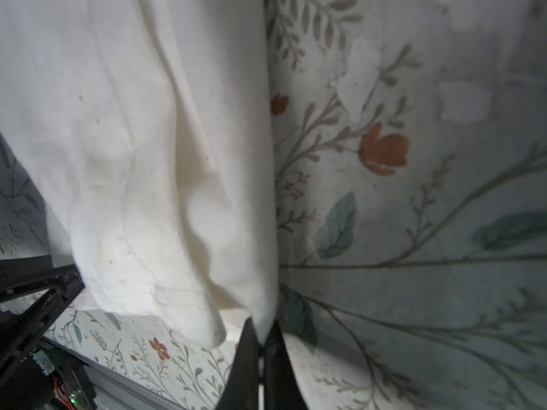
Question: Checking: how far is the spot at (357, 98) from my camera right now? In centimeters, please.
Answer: approx. 6.1cm

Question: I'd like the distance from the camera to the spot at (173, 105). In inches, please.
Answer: approx. 2.9in

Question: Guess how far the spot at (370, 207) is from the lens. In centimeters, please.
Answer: approx. 6.9cm

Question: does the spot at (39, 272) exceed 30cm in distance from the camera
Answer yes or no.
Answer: no

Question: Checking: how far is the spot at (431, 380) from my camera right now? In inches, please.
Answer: approx. 3.1in

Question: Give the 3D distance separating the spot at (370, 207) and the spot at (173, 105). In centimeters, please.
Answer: approx. 6.8cm

